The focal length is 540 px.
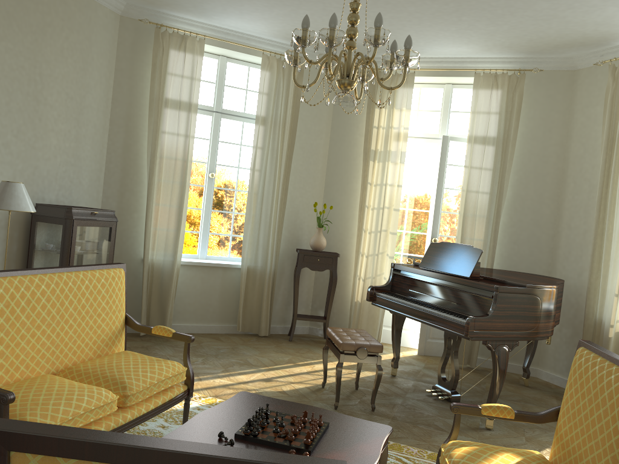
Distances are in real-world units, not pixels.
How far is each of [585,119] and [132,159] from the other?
16.4 ft

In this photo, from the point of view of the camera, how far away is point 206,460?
0.95 m

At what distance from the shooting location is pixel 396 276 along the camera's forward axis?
5427 mm

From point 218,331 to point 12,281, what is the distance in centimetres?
396

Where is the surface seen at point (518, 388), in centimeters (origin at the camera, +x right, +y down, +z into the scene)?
(217, 162, 556)

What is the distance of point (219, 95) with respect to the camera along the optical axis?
21.8ft

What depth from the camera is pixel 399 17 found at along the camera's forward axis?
17.5 ft

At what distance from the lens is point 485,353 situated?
630 cm

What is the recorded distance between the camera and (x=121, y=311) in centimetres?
346

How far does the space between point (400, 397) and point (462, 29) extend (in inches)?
145

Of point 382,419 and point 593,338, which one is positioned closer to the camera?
point 382,419

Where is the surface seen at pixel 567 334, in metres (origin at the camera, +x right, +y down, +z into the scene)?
(2.79, 1.11, 5.80)

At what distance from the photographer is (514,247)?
6.21 metres

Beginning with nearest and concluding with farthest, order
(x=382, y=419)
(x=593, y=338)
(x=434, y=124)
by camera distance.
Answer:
(x=382, y=419), (x=593, y=338), (x=434, y=124)

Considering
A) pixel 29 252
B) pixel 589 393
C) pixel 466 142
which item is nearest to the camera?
pixel 589 393

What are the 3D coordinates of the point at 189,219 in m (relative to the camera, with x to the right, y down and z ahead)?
(-1.48, -0.16, 6.62)

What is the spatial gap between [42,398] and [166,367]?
81 centimetres

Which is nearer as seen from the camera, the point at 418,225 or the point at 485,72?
the point at 485,72

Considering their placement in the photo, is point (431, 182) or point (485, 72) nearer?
point (485, 72)

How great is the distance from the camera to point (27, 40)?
189 inches

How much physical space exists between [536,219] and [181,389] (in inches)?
179

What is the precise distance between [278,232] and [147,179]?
1.69 m

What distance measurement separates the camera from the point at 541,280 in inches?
193
